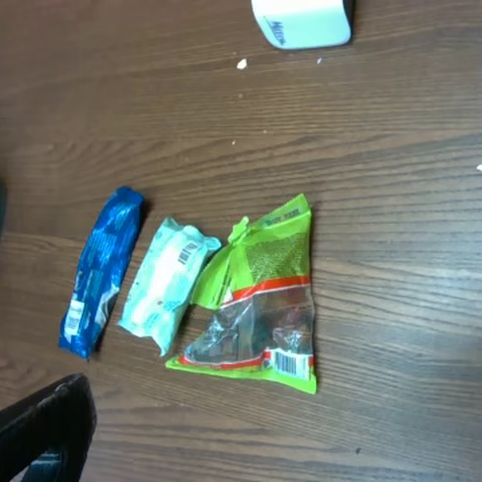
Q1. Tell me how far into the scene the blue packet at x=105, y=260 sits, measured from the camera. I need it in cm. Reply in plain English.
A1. The depth is 47.9 cm.

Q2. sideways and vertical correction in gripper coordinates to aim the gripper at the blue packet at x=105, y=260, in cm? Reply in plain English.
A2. Move 22.0 cm left and 14.9 cm down.

